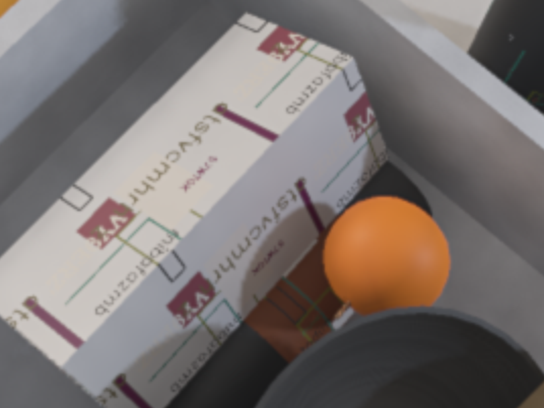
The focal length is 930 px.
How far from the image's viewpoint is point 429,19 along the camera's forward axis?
590 millimetres

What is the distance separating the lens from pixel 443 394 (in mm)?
441

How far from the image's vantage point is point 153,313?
411mm

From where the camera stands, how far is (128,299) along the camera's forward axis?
397 mm

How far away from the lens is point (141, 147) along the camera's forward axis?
45.0 centimetres

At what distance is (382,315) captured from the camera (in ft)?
1.297

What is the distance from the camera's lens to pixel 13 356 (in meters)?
0.510
